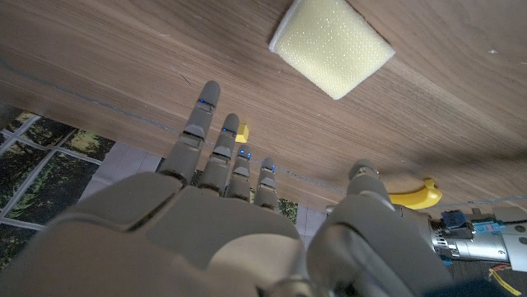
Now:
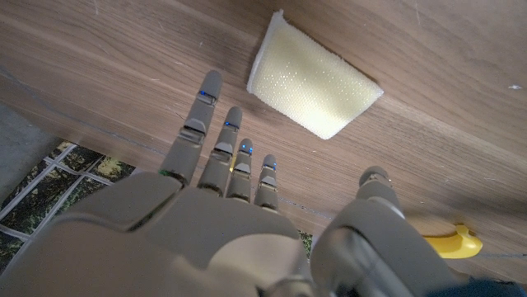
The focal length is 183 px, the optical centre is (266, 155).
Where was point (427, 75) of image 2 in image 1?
[431, 39]
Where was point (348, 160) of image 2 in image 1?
[348, 123]
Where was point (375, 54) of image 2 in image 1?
[393, 16]
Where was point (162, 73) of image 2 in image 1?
[175, 28]
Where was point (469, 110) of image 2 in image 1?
[456, 72]
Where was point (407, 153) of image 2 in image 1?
[399, 113]
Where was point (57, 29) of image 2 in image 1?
out of view
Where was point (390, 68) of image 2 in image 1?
[403, 30]
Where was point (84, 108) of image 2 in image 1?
[62, 68]
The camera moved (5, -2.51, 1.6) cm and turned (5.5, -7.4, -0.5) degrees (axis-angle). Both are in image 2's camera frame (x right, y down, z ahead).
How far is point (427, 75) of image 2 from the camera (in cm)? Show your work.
In image 1: (431, 39)
Lens distortion: small, but non-square pixels can throw off triangulation
Estimated depth ≈ 13.8 cm
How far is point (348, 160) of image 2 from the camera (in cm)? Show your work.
In image 1: (348, 123)
Lens distortion: small
With the camera's turn undone = (348, 123) rotated by (-5.5, 7.4, 0.5) degrees = (377, 140)
Shift in x = 377 - 348 = 29 px
Pixels from centre = 377 - 266 = 111 px
Depth = (focal length * move right - pixels from centre * move ahead) / shift = (183 * 5 - 111 * 1.6) / 29 = (915 - 177.6) / 29 = 737.4 / 29 = 25.4 cm
